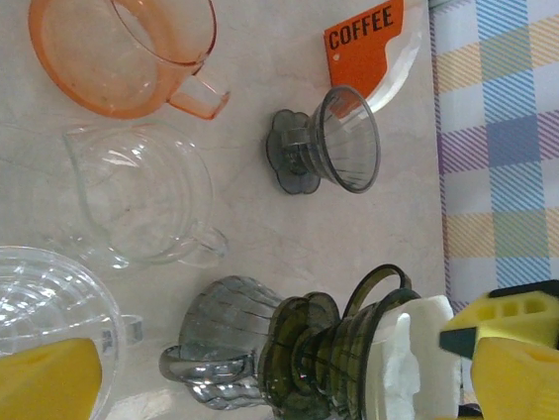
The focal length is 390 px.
Straight-line distance, the surface at (112, 278) to the surface at (234, 244): 118 mm.
The real-world distance between the surface at (506, 281) and the surface at (182, 368) is approximately 679 mm.
The straight-line distance between the surface at (88, 392) and the surface at (265, 157) is 332 mm.
Of the surface at (112, 278) and the surface at (265, 157), the one sitting further away is the surface at (265, 157).
Seen from the camera, the surface at (108, 85) lies further off than the surface at (88, 392) by about 197 mm.
